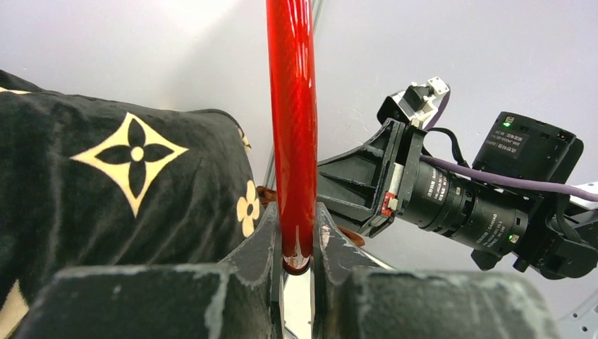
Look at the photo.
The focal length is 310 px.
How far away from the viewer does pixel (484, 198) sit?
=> 262 mm
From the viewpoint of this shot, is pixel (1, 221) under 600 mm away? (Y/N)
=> Y
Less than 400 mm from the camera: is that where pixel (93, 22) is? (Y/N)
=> N
